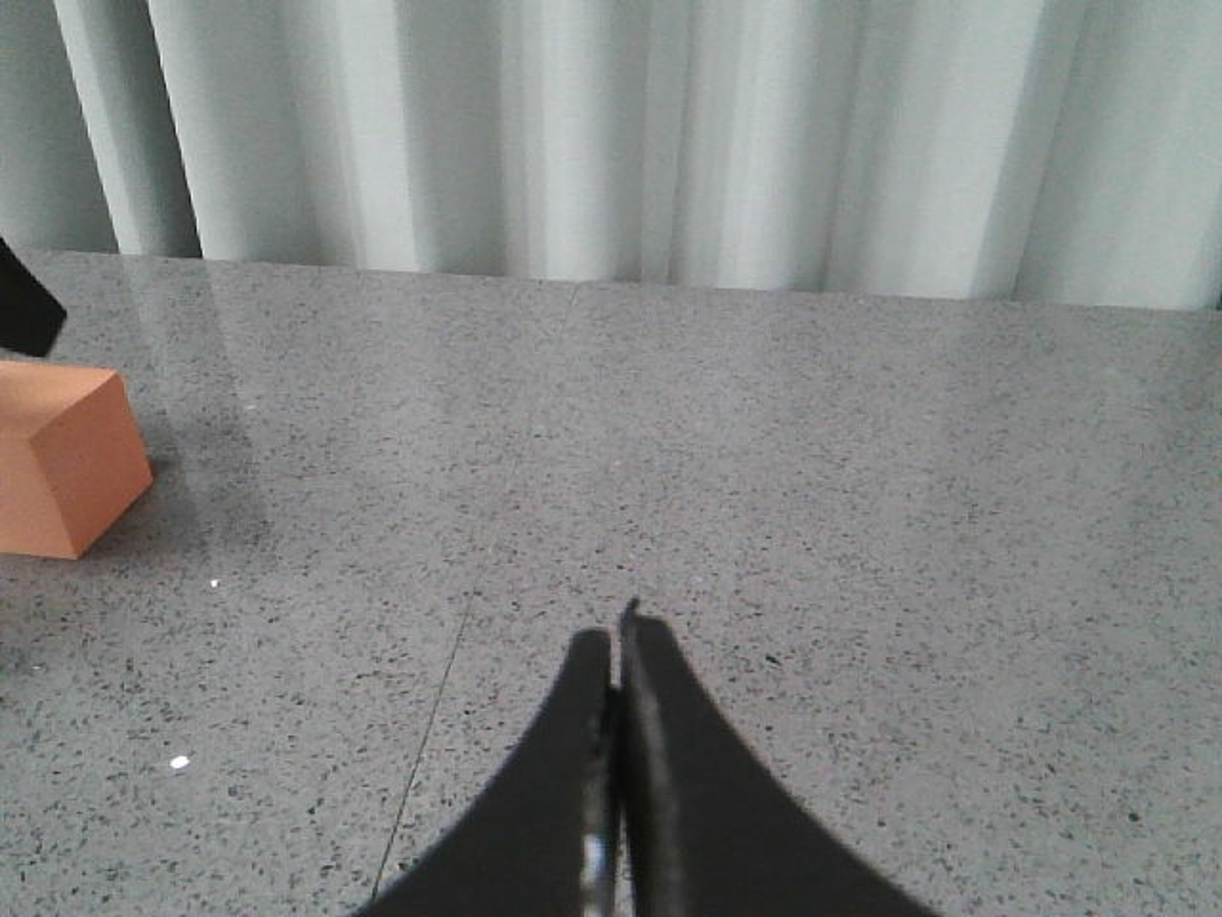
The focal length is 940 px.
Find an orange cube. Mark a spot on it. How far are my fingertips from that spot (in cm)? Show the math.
Where the fingertips would meet: at (629, 694), depth ≈ 11.7 cm
Orange cube: at (63, 461), depth ≈ 39.4 cm
Forward = object depth - fingertip depth = 39.4 - 11.7 = 27.7 cm
Right of the fingertips ≈ -22.7 cm
Down from the fingertips ≈ -2.2 cm
Distance = √(forward² + right² + down²) = √(27.7² + (-22.7)² + (-2.2)²) = 35.9 cm
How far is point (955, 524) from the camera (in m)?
0.436
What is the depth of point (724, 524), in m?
0.433
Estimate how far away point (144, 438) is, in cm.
48.9
